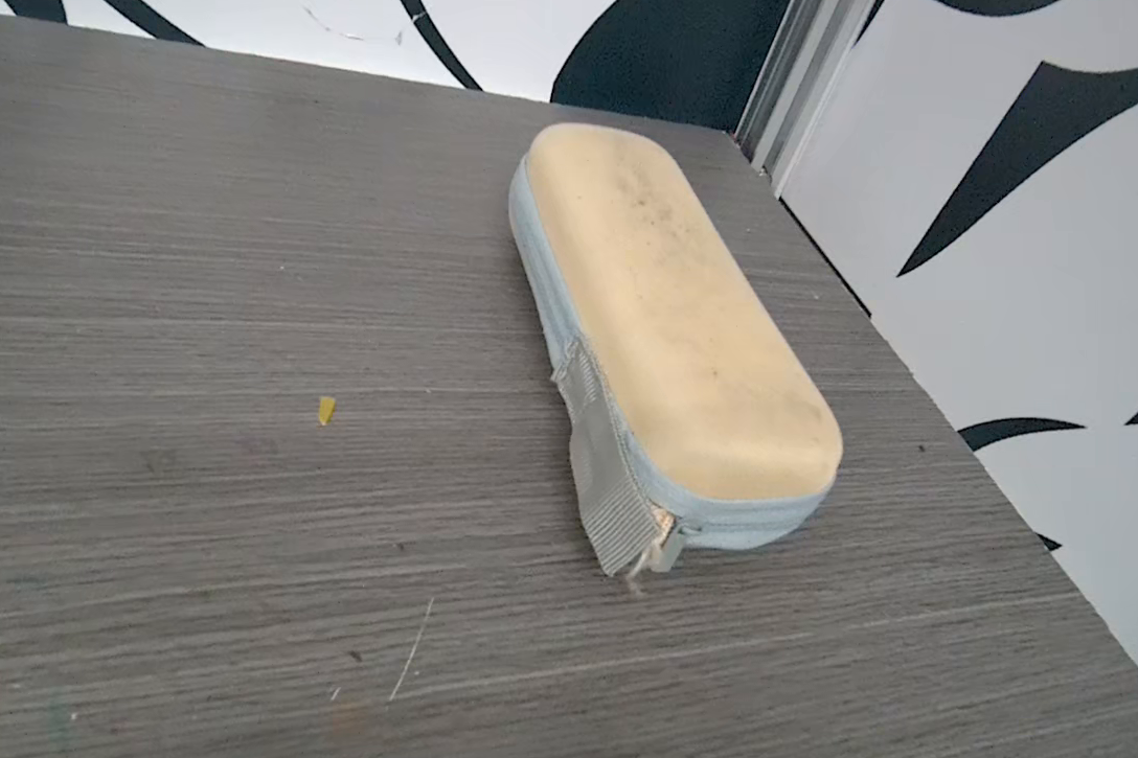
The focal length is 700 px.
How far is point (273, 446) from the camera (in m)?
0.205
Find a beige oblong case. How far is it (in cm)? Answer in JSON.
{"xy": [705, 439], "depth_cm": 19.1}
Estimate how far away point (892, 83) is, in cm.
40.8
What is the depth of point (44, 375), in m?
0.202
